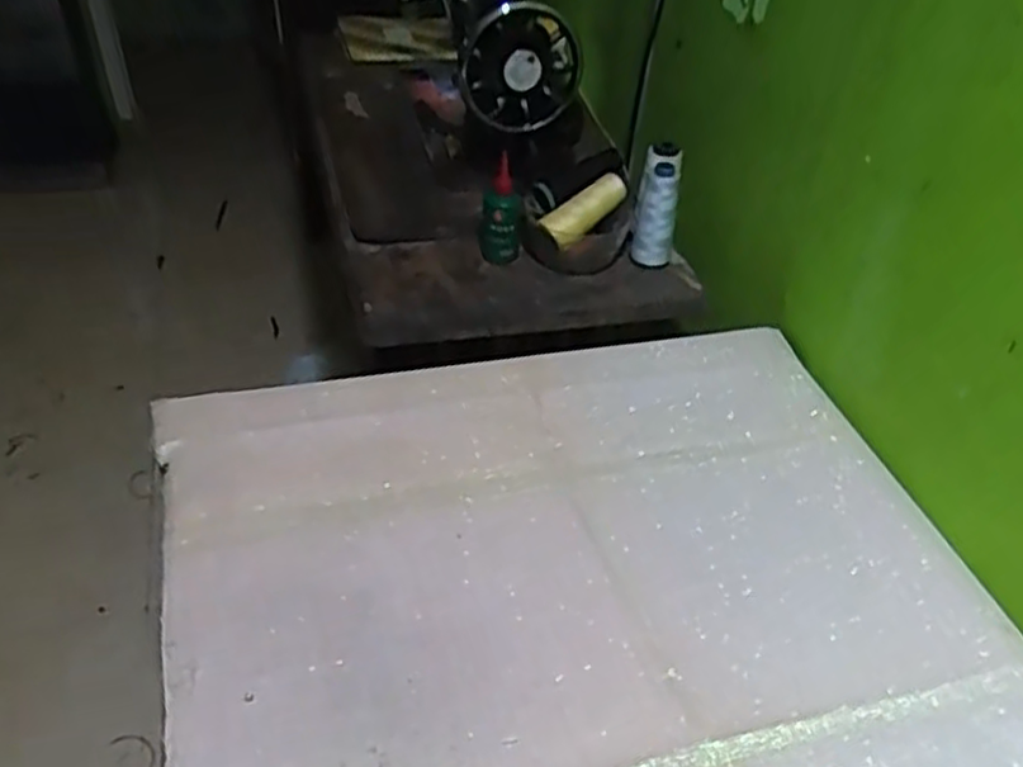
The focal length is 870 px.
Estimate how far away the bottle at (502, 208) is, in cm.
96.4
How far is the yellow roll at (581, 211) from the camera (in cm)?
96.8
